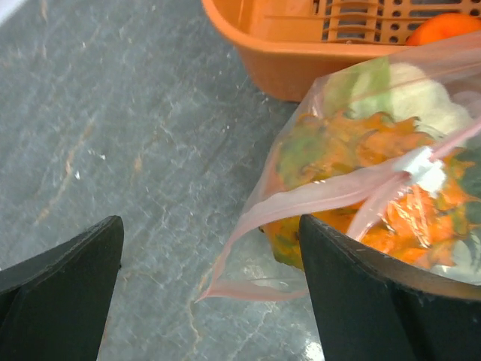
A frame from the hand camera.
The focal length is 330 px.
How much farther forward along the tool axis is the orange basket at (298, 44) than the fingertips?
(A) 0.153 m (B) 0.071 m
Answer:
A
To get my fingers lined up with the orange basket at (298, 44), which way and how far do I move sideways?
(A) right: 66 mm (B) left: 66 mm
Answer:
A
